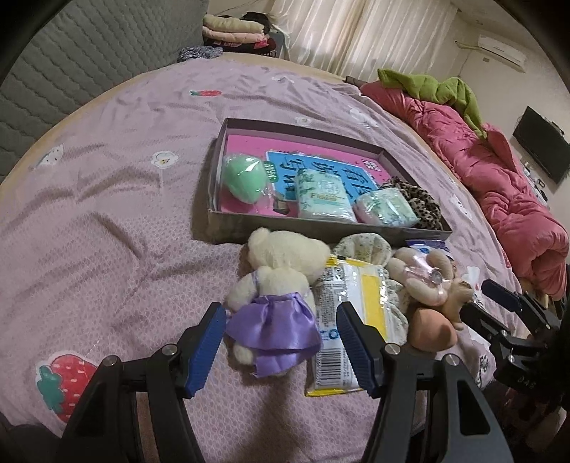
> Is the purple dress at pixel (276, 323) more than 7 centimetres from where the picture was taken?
yes
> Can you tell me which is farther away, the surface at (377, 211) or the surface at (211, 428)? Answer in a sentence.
The surface at (377, 211) is the more distant one.
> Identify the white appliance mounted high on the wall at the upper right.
an air conditioner
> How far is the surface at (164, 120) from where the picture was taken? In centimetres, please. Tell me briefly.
Estimated at 28.6 centimetres.
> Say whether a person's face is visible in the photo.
no
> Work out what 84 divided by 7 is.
84 divided by 7 is 12.
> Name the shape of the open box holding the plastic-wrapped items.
rectangular
